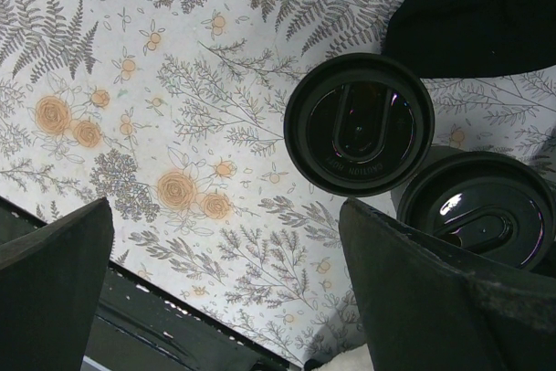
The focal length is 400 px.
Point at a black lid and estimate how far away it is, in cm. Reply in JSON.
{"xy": [359, 110], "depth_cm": 22.9}
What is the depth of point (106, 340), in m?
0.445
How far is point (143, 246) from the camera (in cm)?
41.3
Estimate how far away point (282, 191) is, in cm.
37.3
